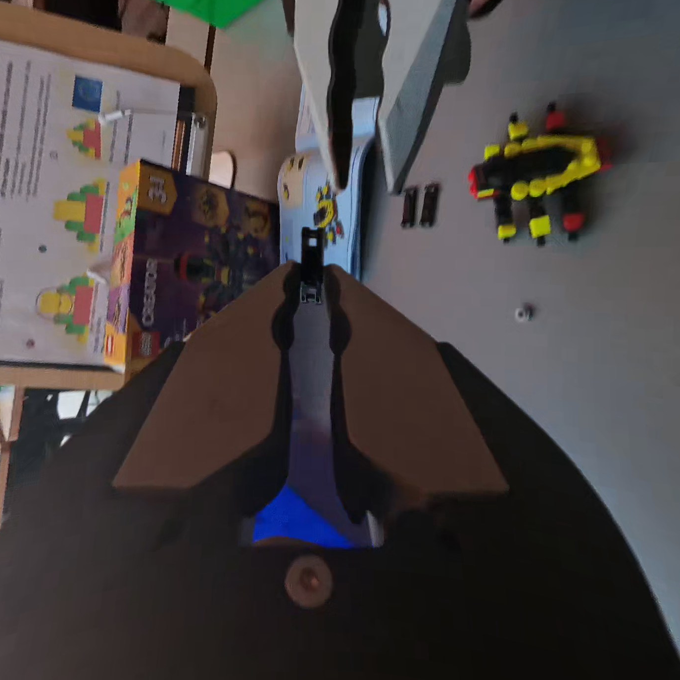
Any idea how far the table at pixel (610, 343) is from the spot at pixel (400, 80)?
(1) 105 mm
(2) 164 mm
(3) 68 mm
2
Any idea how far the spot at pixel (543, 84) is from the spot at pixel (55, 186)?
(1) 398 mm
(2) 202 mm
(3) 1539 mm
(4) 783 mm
1
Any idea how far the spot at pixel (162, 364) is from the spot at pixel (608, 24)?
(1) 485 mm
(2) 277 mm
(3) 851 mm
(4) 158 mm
2
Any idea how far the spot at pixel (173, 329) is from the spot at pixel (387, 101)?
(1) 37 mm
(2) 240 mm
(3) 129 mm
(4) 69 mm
2
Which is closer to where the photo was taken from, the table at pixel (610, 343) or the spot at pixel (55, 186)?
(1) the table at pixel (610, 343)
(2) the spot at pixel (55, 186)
1
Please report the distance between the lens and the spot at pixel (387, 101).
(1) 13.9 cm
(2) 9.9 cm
1
